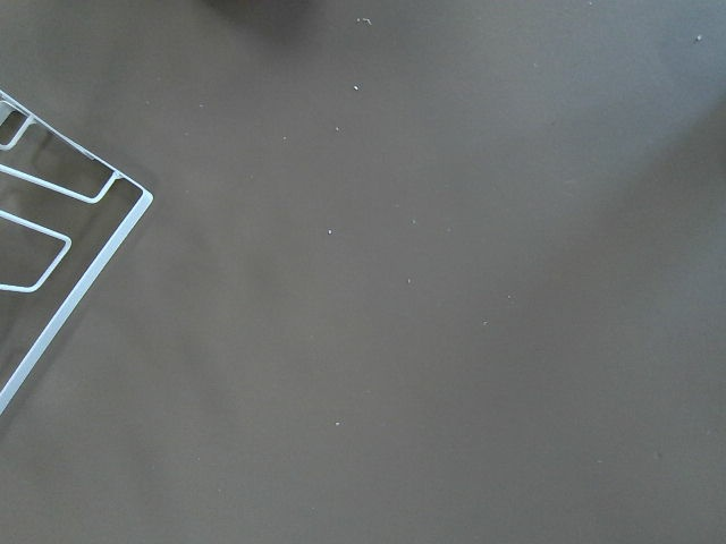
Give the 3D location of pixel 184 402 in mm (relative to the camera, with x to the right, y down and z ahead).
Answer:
(-121, 87, 357)

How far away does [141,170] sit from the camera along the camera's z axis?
0.382 meters

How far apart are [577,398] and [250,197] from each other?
0.877 ft

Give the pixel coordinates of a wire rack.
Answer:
(44,260)

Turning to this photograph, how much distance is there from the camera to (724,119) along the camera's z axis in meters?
0.390

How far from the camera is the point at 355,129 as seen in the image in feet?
1.271

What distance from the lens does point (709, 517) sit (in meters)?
0.347

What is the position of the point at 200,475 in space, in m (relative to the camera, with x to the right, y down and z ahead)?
(-0.108, 0.133, 0.350)

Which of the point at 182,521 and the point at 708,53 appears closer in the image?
the point at 182,521

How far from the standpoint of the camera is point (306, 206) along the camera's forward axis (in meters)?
0.378

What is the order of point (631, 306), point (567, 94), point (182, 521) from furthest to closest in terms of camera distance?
1. point (567, 94)
2. point (631, 306)
3. point (182, 521)

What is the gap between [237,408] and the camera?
357 millimetres

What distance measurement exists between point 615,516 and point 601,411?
0.221 ft

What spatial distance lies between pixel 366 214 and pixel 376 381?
0.385 ft

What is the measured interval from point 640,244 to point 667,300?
4.4 centimetres

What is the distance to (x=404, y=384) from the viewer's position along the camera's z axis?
0.359 metres

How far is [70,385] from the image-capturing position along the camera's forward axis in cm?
35.9

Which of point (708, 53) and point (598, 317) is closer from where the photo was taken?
point (598, 317)
